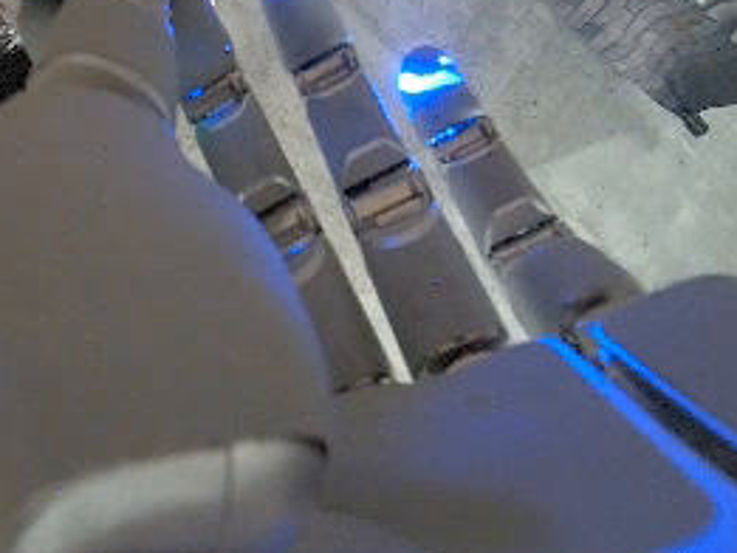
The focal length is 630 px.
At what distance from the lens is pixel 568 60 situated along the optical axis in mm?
1029

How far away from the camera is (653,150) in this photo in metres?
1.109

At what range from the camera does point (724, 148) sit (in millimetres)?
1166

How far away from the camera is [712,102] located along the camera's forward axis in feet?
3.318

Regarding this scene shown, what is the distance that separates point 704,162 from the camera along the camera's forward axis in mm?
1154

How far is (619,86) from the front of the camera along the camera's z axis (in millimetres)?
1070

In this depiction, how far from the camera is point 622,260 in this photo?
1.110m
